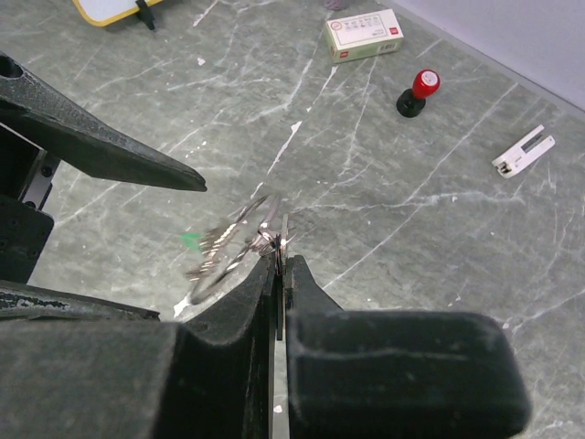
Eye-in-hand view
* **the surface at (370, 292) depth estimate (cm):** 49.4
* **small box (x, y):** (365, 35)
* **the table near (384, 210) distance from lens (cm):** 52.5
